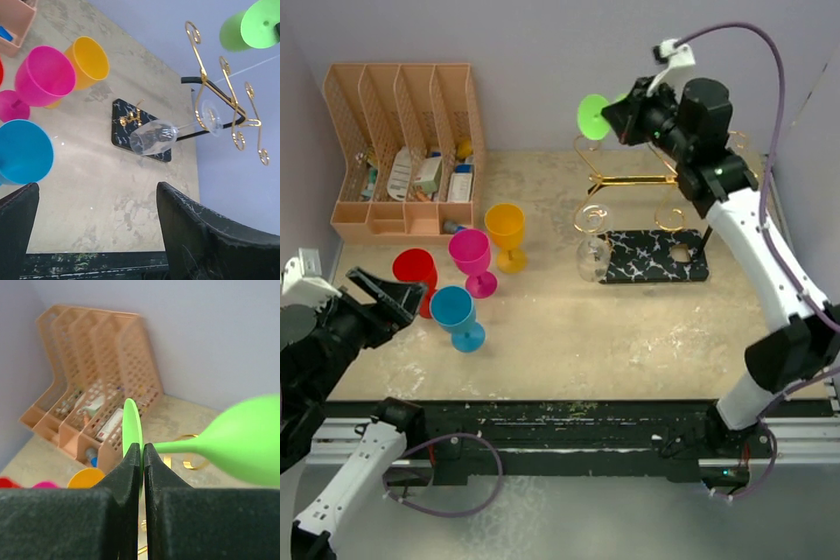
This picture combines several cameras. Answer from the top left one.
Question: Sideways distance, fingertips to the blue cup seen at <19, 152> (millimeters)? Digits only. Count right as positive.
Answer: -131

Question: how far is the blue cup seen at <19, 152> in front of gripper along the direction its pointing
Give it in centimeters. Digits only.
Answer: 16.0

